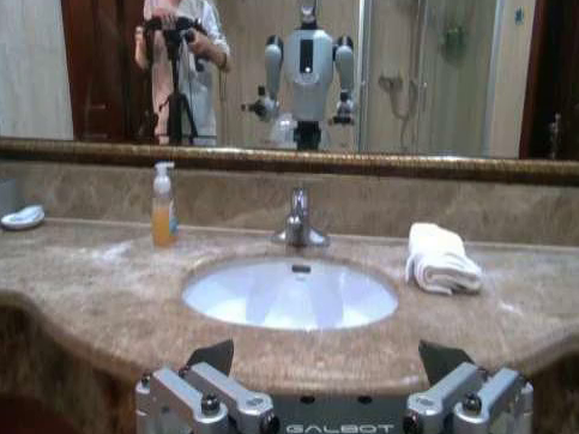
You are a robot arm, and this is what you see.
Estimate, in the real 3D scene, the distance from the surface at (233, 167) to the surface at (254, 296). Tell me briefly.
Just about 363 mm.
So how far away from us is the surface at (254, 296) in this picture? Tell me briefly.
It's about 801 mm away.
Range to the surface at (35, 86)? Tell me briefly.
Estimated at 1536 mm.
I'd like the distance from the camera to the surface at (233, 317). Tell me briefly.
Looks like 724 mm.
